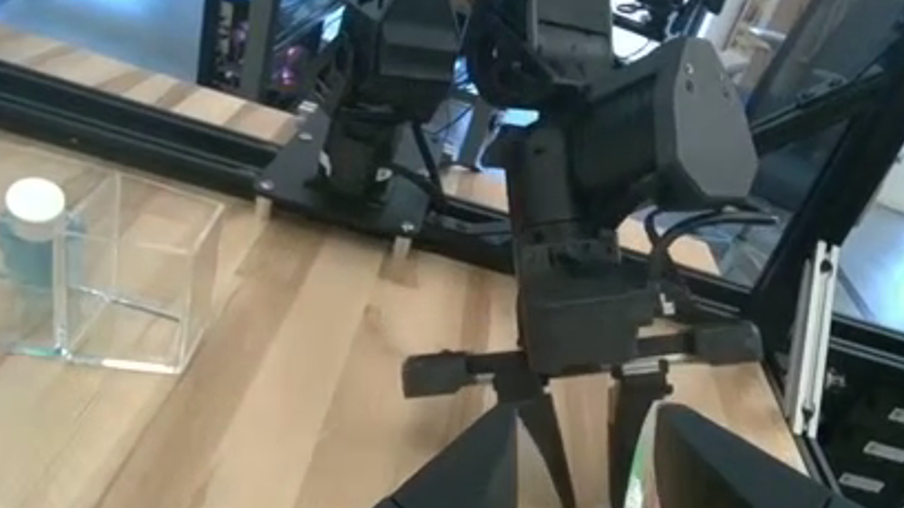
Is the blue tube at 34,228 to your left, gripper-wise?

Yes.

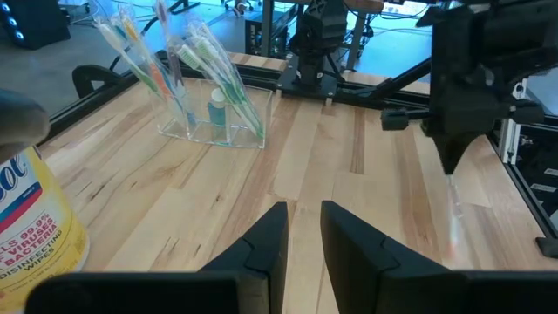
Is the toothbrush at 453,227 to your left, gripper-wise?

No.

